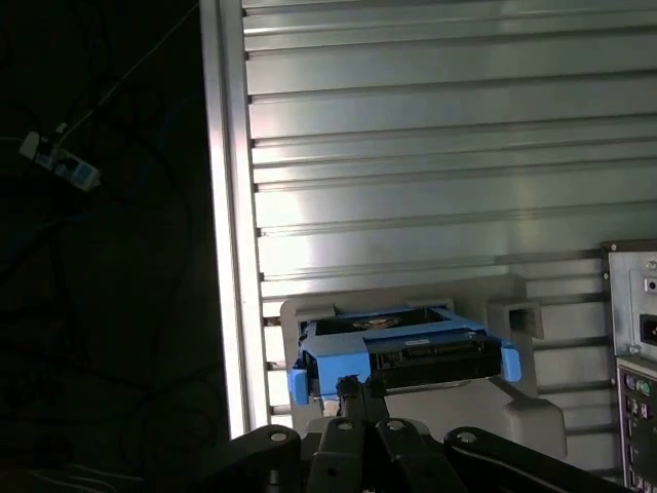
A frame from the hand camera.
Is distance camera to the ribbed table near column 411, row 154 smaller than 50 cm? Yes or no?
Yes.
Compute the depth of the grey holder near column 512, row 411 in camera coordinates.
22.1 cm.
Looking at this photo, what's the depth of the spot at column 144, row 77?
116.5 cm.
